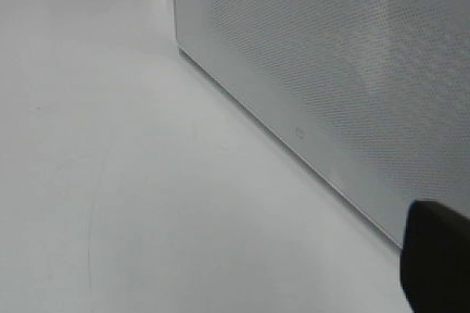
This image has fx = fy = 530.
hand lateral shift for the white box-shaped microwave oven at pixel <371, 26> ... 10.9 cm right
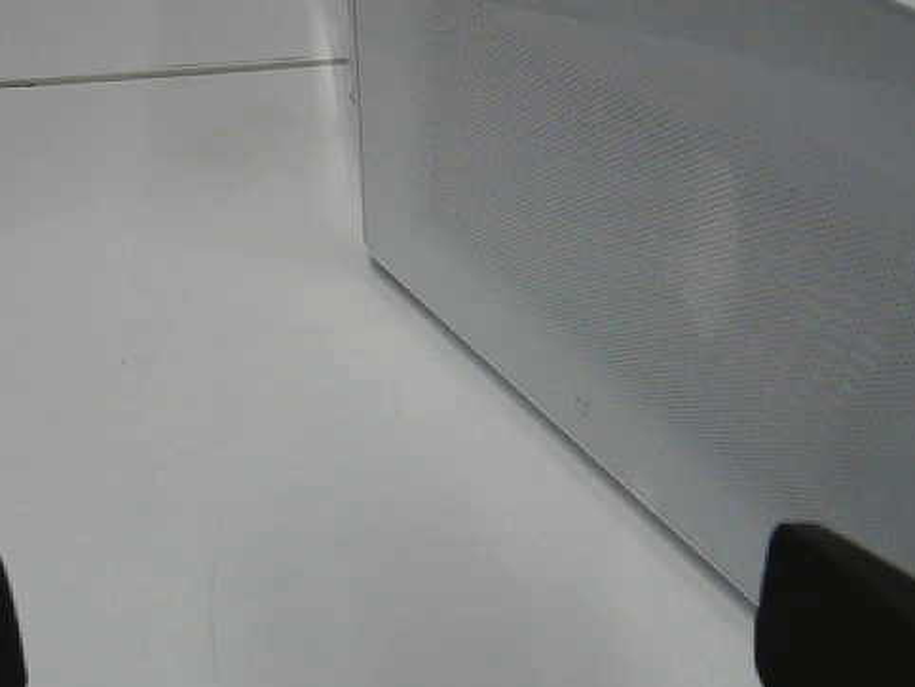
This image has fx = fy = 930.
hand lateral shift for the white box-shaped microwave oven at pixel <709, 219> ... 11.0 cm right
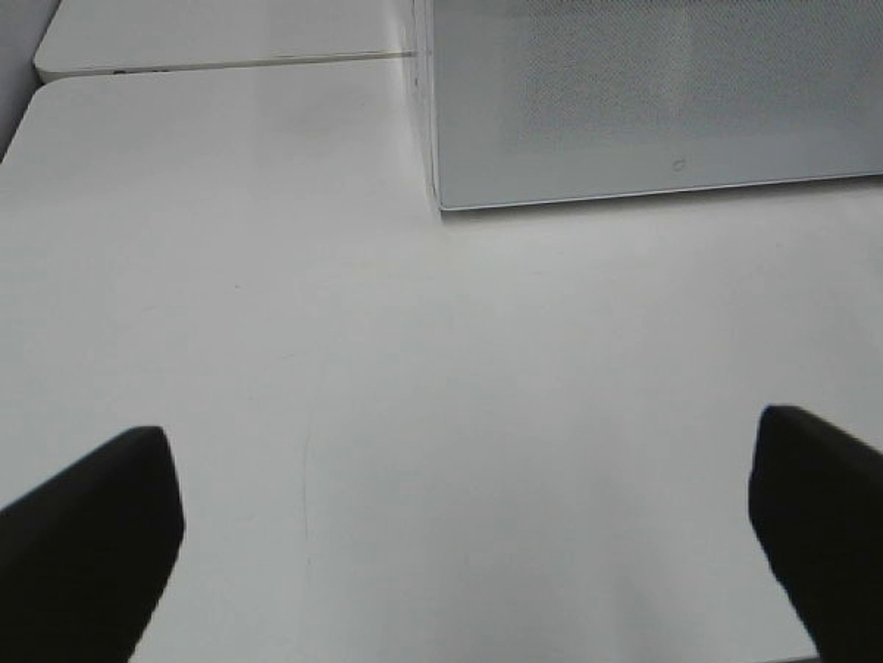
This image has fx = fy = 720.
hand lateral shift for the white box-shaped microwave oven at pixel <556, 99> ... 6.4 cm right
